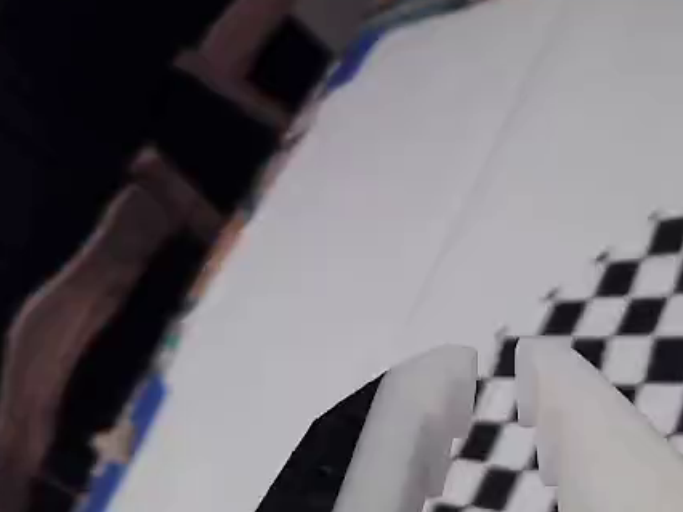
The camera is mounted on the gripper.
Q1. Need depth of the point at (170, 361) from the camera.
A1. 24.7 inches

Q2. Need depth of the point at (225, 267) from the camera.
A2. 25.9 inches

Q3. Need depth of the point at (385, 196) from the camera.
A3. 21.0 inches

